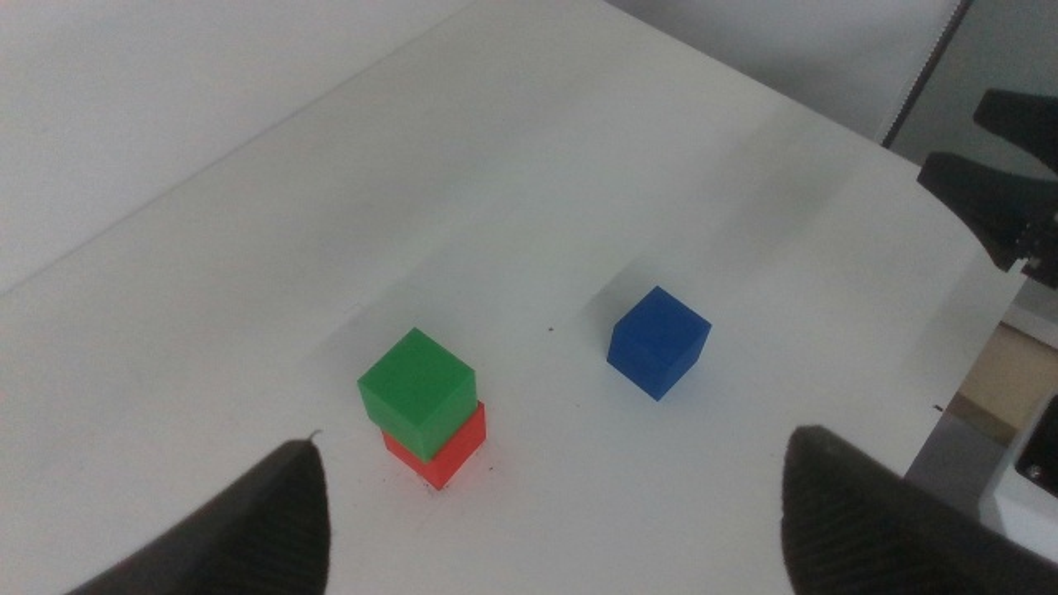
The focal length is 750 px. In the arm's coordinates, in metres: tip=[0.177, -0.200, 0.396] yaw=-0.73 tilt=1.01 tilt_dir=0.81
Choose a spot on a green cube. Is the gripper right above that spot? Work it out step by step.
Green cube: at (417, 387)
Where the gripper would land: below the picture
Gap right in the picture: about -0.061 m
Gap up in the picture: about 0.173 m
Picture right, in the arm's axes = (cos(yaw), sin(yaw)) = (cos(-0.73), sin(-0.73)) = (0.745, -0.667)
Picture up, in the arm's axes = (-sin(yaw), cos(yaw)) = (0.667, 0.745)
Move = gap right * picture right + gap up * picture up = -0.061 * (0.745, -0.667) + 0.173 * (0.667, 0.745) = (0.070, 0.170) m
Goal = tip + move = (0.177, -0.200) + (0.070, 0.170) = (0.247, -0.030) m
Distance to move = sqrt(0.070^2 + 0.170^2) = 0.184 m
Lined up (within 0.02 m)? 0.184 >= 0.02, so no
